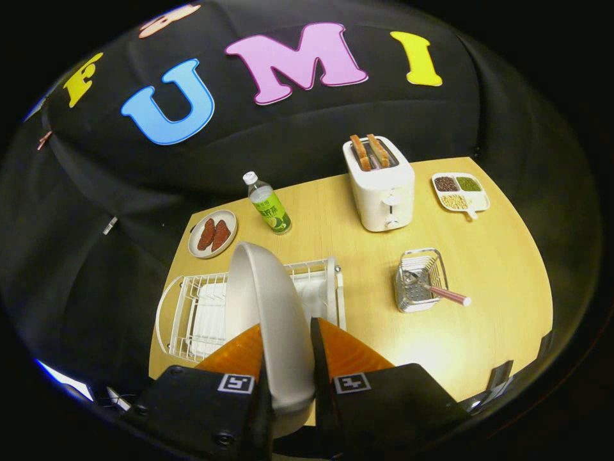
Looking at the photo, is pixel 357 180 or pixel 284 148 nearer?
pixel 357 180

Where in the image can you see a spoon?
[446, 294]

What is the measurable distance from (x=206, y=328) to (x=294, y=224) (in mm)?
394

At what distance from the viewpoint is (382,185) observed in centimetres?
35.8

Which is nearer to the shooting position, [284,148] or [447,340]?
[447,340]

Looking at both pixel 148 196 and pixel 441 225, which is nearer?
pixel 441 225

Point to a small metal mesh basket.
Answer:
(419,281)

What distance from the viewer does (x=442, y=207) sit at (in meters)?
0.460

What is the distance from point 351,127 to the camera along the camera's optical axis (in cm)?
59.0

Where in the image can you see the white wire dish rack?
[189, 314]

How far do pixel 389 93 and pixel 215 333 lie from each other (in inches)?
35.87

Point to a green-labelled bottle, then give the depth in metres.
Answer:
(268, 204), 0.475 metres

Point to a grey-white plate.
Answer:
(266, 300)

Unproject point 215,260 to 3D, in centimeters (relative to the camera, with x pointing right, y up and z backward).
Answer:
(-27.6, -10.3, -58.2)

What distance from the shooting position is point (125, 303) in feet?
1.878

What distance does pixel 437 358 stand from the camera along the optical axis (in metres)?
0.246

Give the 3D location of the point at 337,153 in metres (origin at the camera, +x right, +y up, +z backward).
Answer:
(0.106, 0.301, -0.672)

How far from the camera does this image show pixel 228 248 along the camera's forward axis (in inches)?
23.56

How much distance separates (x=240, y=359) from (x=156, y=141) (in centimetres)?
78.1

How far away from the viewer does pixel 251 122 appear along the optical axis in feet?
1.792

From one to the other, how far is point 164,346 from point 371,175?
0.736m

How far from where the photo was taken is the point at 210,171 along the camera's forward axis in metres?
0.677
